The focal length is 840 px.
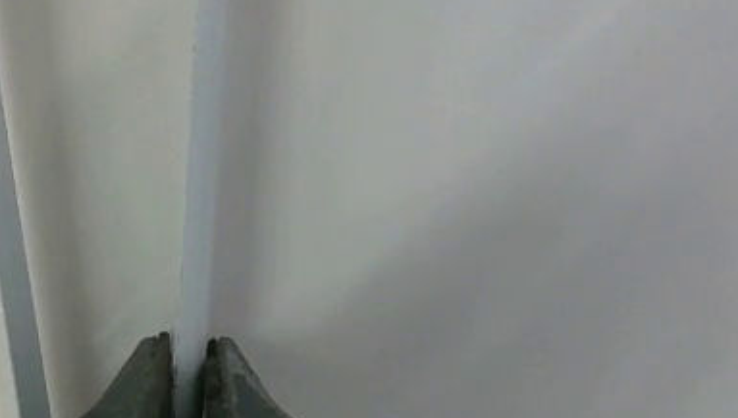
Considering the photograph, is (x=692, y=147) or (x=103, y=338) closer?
(x=103, y=338)

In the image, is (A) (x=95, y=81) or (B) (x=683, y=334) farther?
(B) (x=683, y=334)

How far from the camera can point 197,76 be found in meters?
0.150

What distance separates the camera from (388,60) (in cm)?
16.0

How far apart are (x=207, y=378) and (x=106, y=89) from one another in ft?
0.196

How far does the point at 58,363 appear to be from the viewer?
143mm

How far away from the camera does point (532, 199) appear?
6.48 inches

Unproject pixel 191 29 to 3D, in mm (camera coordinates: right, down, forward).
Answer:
(-33, -33, 152)

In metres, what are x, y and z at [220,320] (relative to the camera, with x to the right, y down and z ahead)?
(-0.027, 0.021, 0.151)

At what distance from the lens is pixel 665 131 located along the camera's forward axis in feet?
0.561

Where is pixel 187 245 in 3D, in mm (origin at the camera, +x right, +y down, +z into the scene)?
(-33, 7, 148)

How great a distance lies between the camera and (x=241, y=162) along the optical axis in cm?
15.3

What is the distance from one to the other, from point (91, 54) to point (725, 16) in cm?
11.9

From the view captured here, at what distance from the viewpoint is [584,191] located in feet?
0.548

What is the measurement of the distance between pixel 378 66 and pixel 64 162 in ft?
0.199

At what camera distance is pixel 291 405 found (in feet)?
0.501

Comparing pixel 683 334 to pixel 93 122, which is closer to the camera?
pixel 93 122

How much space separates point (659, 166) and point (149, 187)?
0.313 feet

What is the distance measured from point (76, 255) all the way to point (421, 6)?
0.258ft

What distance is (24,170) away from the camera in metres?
0.144
